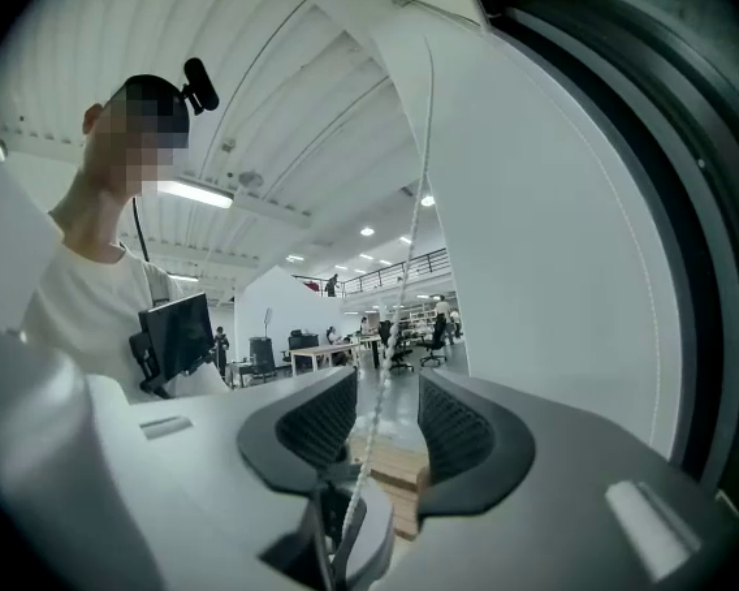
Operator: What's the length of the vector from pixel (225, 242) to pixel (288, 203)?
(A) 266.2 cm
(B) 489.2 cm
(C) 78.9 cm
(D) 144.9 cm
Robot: (D) 144.9 cm
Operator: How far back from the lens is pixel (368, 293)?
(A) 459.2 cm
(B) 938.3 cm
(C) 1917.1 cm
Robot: (A) 459.2 cm
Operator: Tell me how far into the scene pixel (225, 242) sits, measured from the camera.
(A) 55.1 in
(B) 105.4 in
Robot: (B) 105.4 in
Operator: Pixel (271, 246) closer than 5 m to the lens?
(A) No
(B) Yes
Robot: (B) Yes
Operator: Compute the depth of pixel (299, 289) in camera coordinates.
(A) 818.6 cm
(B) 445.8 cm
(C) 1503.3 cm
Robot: (B) 445.8 cm
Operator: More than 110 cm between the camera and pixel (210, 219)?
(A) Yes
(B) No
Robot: (A) Yes
